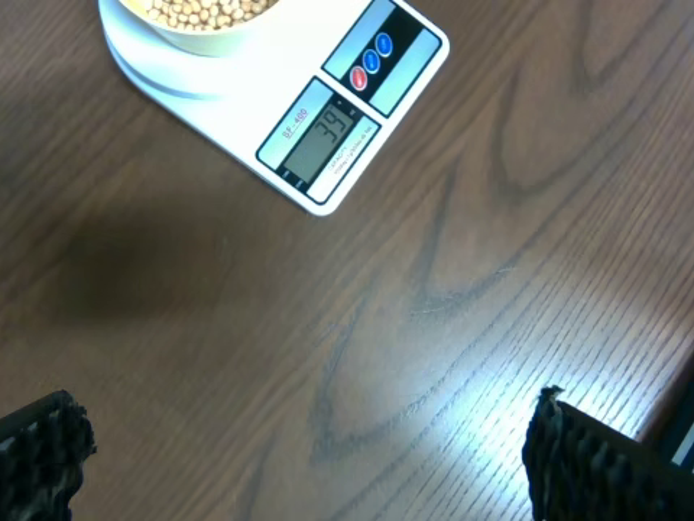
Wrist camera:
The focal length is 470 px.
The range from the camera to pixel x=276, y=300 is 12.2 inches.
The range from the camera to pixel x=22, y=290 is 11.7 inches.
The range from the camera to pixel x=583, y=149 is 13.2 inches.
